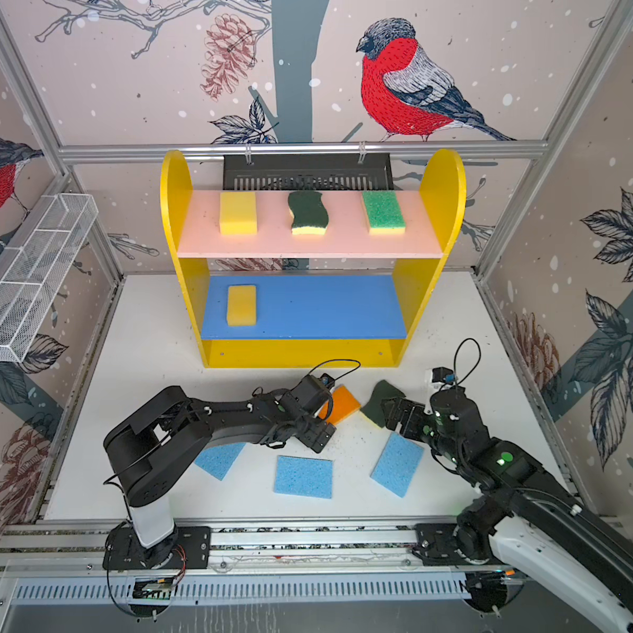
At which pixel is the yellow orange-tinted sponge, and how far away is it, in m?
(241, 299), 0.946 m
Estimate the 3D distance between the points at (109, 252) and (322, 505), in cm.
94.7
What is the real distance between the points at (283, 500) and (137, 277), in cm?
82.4
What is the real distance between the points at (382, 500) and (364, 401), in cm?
22.0
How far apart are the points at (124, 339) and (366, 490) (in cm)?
73.7
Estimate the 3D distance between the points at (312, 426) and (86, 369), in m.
0.669
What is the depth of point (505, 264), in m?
1.177
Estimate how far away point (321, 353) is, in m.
1.028
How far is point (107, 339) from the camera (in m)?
1.077
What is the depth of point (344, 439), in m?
0.889
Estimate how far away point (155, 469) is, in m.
0.460
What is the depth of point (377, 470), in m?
0.832
